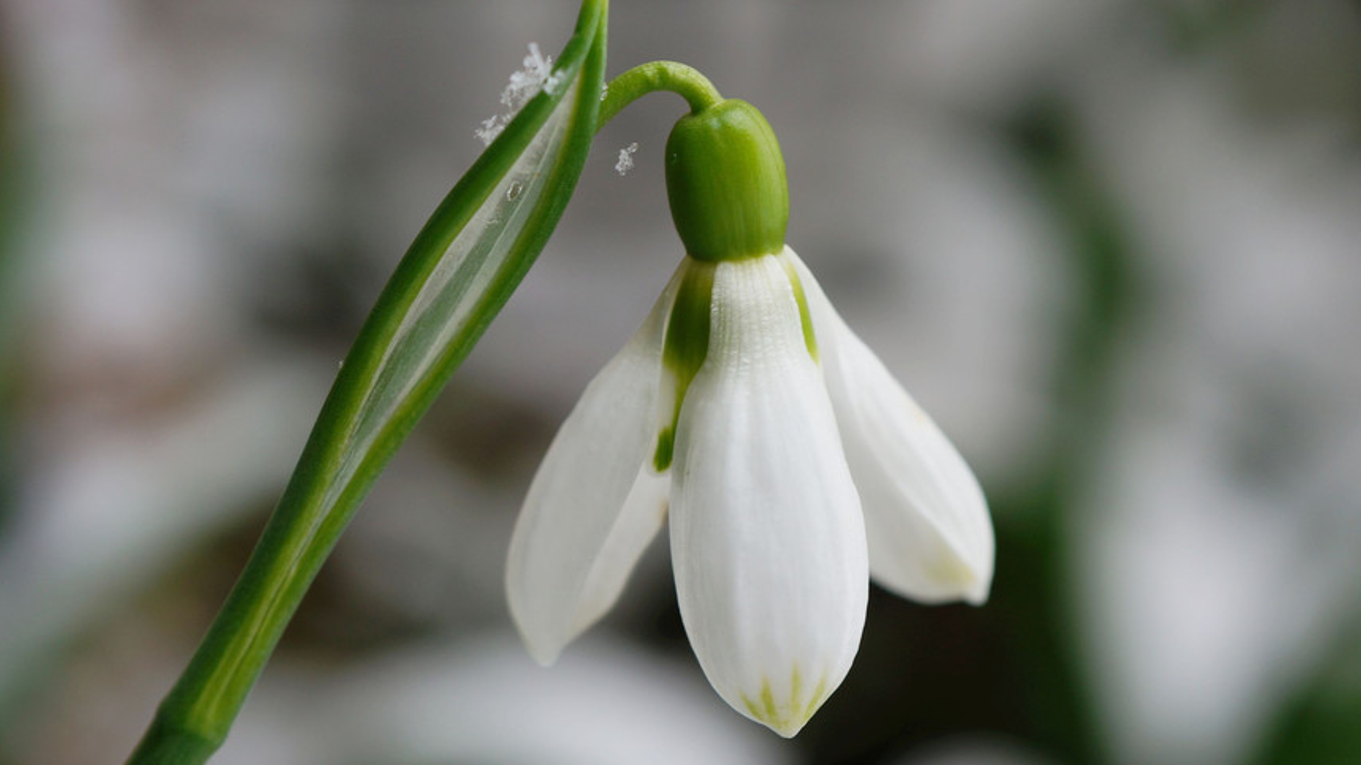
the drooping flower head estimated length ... 1.2 in
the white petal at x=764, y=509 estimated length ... 0.9 in
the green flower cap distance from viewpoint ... 4.0 in
